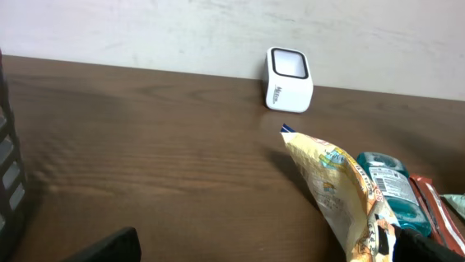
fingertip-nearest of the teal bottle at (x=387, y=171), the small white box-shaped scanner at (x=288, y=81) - The teal bottle.
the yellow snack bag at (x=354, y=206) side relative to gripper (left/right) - Right.
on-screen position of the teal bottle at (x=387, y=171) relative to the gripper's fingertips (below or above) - Above.
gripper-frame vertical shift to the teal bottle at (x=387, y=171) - 11.7 cm down.
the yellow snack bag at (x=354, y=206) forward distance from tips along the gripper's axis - 12.7 cm.
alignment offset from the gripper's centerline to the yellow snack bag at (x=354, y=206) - 8.2 cm to the right; 8.3 cm down.
